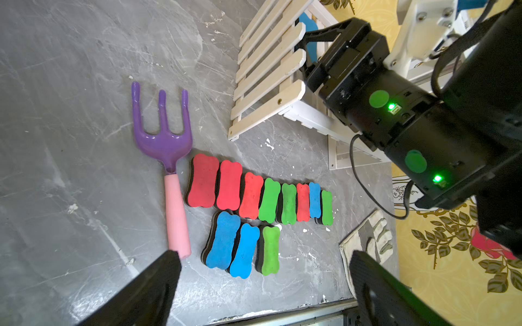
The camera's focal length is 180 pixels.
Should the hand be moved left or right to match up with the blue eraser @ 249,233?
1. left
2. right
1. left

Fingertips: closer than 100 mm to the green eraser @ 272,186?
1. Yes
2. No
2. No

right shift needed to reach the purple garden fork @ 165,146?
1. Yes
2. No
2. No

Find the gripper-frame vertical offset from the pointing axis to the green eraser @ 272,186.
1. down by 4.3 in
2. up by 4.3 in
1. down by 4.3 in

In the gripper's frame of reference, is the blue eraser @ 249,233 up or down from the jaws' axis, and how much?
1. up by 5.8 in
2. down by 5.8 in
2. down by 5.8 in

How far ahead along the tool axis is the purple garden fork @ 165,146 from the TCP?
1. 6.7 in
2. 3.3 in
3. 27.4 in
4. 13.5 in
1. 6.7 in

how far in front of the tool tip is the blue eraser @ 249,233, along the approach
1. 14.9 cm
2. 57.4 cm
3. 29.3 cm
1. 14.9 cm

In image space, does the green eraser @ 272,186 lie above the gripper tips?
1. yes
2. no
1. yes

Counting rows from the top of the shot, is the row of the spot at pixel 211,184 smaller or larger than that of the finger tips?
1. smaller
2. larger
1. smaller

